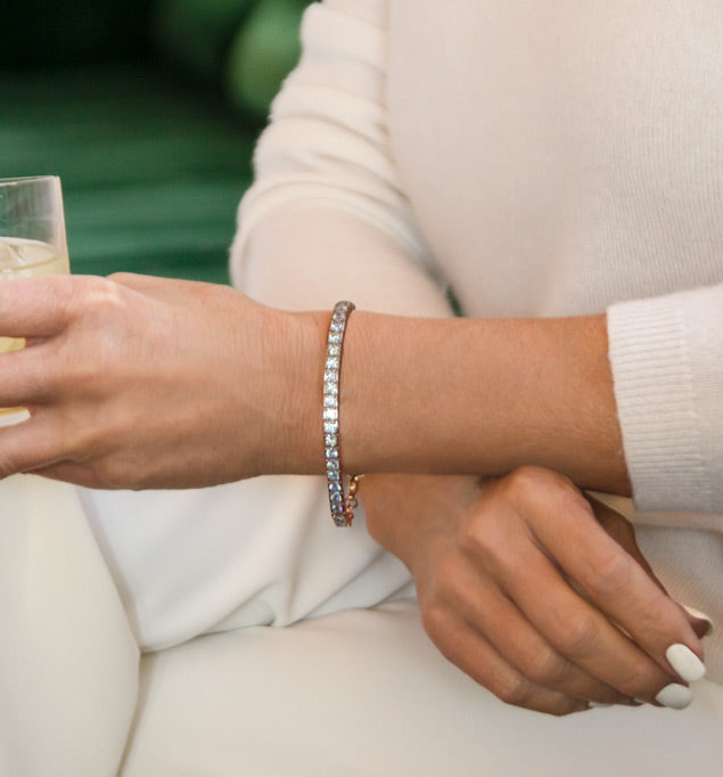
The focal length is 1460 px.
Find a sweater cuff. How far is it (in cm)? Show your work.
Location: (663, 399)
Edges: (654, 299), (672, 508)
Size in the image = √((672 − 654)² + (508 − 299)²) = 210 px
Physical size ≈ 6.6 cm
Depth = focal length × physical size / size in the image = 1460 × 6.6 / 210 = 45.9 cm
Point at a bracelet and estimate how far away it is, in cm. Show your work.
Location: (333, 420)
Edges: (337, 302), (339, 525)
Size in the image = √((339 − 337)² + (525 − 302)²) = 223 px
Physical size ≈ 7.3 cm
Depth = focal length × physical size / size in the image = 1460 × 7.3 / 223 = 47.8 cm
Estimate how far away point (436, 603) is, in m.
0.499
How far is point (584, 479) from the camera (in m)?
0.484
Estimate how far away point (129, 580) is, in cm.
52.2
